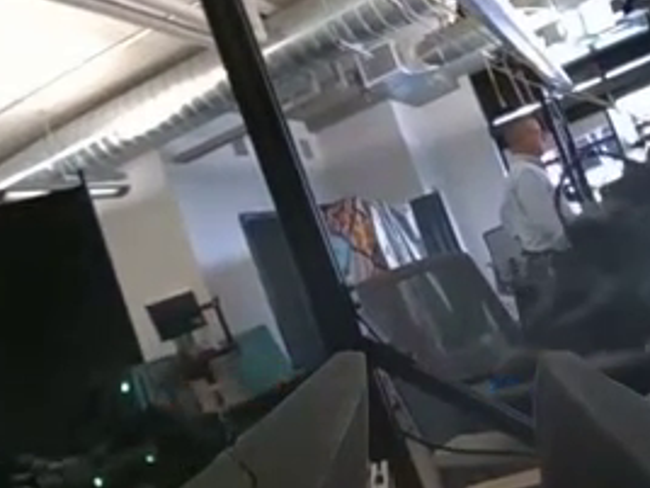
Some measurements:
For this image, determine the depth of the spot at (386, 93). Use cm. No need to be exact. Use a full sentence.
The z-distance from the camera to the spot at (386, 93) is 518 cm.
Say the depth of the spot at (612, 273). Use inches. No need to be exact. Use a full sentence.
The spot at (612, 273) has a depth from the camera of 26 in.
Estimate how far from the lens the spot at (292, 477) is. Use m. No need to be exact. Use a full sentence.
The estimated depth of the spot at (292, 477) from the camera is 0.07 m.
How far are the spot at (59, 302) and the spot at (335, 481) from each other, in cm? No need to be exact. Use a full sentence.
The direct distance between the spot at (59, 302) and the spot at (335, 481) works out to 269 cm.
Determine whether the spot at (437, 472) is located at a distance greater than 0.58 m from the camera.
yep
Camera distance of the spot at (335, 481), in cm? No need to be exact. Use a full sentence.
In camera coordinates, the spot at (335, 481) has a depth of 8 cm.
